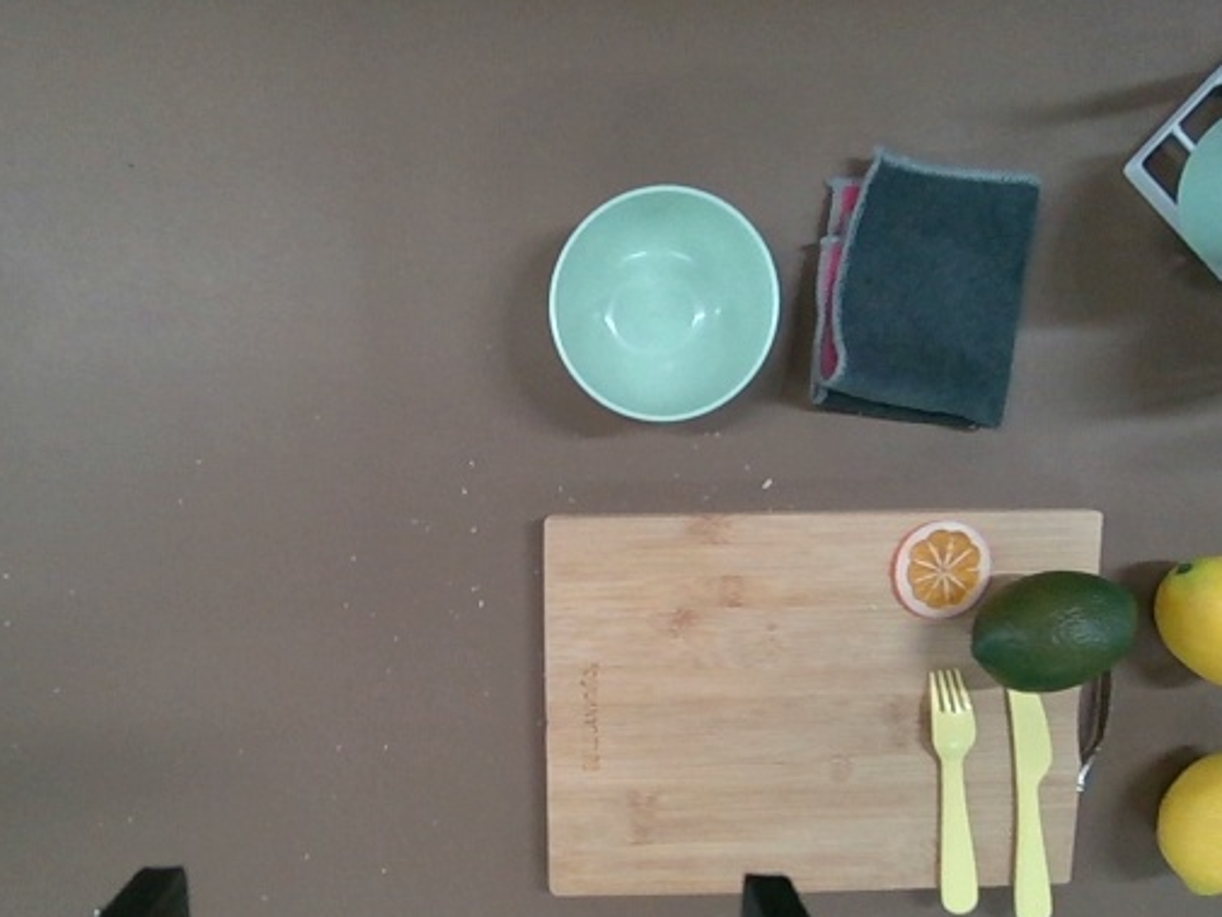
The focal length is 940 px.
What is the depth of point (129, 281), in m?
0.535
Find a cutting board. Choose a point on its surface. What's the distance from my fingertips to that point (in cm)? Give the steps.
Where the fingertips would meet: pixel (474, 896), depth ≈ 16.4 cm
Cutting board: pixel (736, 659), depth ≈ 55.7 cm
Ahead = object depth - fingertip depth = 55.7 - 16.4 = 39.3 cm
Right of the fingertips ≈ 13.0 cm
Down from the fingertips ≈ 0.2 cm
Distance = √(ahead² + right² + down²) = √(39.3² + 13.0² + 0.2²) = 41.4 cm
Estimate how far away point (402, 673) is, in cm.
57.3
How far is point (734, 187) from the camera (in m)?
0.528
